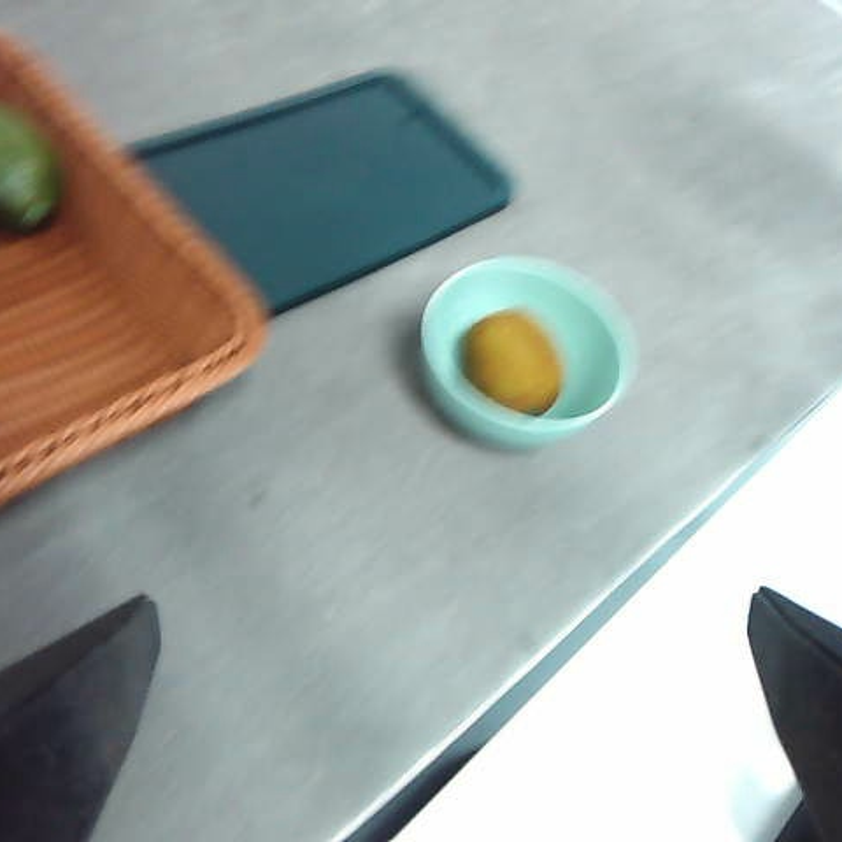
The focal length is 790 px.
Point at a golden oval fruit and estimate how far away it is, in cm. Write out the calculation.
Position in the image: (513, 360)
Edge pixels: (463, 363), (560, 363)
Size in pixels = 560 − 463 = 97 px
Real size ≈ 5.6 cm
Distance = focal length × real size ÷ size in pixels = 790 × 5.6 ÷ 97 = 45.6 cm
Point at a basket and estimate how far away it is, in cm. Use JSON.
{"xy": [42, 388], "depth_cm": 41.2}
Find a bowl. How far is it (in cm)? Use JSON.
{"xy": [593, 342], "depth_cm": 48.9}
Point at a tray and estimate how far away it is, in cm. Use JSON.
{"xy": [323, 185], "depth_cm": 55.8}
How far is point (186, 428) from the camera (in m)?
0.43
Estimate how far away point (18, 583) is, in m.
0.36
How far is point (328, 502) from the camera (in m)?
0.42
